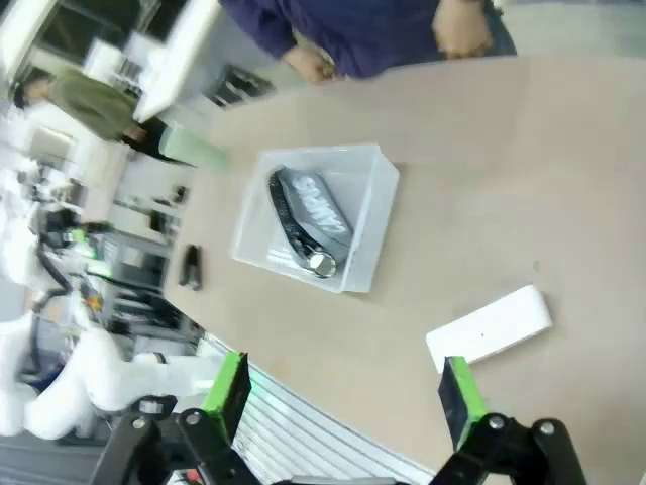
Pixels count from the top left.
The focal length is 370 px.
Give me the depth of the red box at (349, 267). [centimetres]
There isn't a red box in this view.
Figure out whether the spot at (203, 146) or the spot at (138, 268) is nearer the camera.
The spot at (203, 146).
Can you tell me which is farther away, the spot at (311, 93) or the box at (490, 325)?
The spot at (311, 93).
